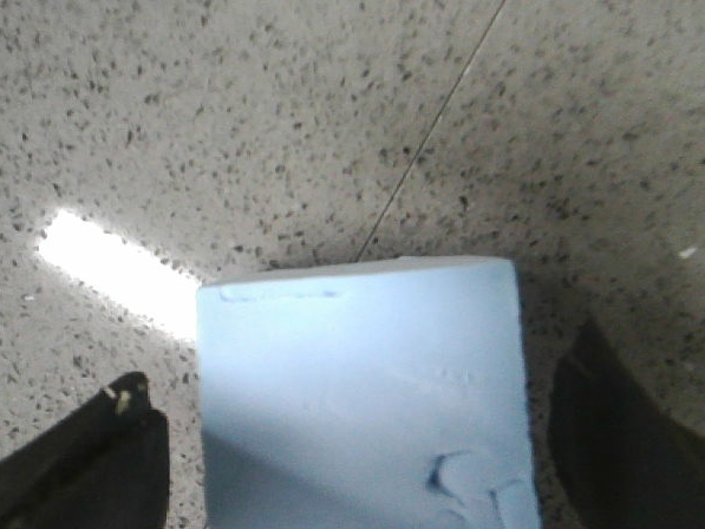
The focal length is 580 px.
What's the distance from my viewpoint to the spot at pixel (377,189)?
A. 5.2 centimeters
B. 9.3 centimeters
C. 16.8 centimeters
C. 16.8 centimeters
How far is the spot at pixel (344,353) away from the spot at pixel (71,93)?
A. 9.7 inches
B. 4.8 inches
B. 4.8 inches
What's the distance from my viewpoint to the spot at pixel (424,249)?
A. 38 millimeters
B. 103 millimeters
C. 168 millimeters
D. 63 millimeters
C. 168 millimeters
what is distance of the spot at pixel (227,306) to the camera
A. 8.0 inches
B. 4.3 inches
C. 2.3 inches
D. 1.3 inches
B. 4.3 inches
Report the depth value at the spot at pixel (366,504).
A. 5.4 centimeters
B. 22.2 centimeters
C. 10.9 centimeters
C. 10.9 centimeters
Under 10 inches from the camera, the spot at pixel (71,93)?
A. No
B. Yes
B. Yes
